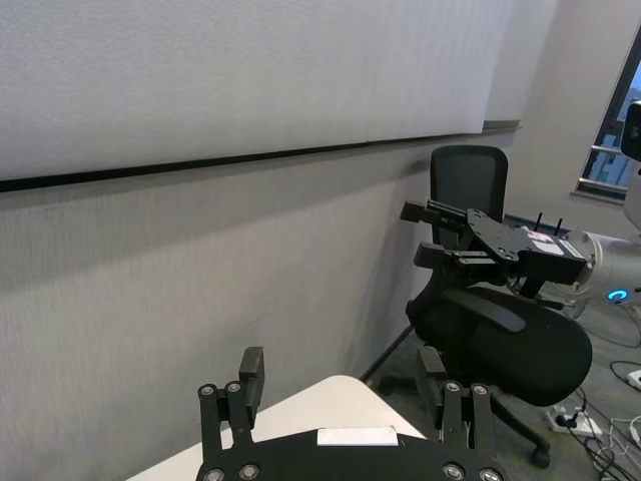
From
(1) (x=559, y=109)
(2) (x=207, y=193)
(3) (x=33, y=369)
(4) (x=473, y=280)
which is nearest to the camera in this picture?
(4) (x=473, y=280)

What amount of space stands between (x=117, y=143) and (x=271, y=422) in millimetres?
479

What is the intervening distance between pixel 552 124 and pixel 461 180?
174.5 centimetres

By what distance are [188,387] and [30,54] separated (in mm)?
573

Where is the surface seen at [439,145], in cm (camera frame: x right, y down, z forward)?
(41.9, -33.6, 133.4)

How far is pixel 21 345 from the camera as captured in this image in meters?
0.450

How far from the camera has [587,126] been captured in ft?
7.892

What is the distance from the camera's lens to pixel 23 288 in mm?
430

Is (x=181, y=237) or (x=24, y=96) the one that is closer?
(x=24, y=96)

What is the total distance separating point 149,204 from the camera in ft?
1.739

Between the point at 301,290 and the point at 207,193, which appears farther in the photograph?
the point at 301,290

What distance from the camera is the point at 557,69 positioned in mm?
2375

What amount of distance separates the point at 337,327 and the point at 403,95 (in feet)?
2.180

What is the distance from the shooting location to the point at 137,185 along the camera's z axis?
50.6cm

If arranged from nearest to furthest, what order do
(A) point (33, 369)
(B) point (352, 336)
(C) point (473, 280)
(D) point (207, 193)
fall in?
(C) point (473, 280) < (A) point (33, 369) < (D) point (207, 193) < (B) point (352, 336)

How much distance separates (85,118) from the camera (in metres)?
0.411

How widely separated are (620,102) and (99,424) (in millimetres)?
2974

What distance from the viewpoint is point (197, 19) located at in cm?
48.0

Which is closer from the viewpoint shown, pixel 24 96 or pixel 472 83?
pixel 24 96

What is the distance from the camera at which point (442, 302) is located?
3.924 ft

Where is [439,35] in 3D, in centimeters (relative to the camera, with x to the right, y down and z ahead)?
(32.3, -54.7, 102.2)

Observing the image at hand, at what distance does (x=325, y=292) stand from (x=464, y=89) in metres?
0.837

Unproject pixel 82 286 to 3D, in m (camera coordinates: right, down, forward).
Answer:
(-0.291, 0.052, 0.487)
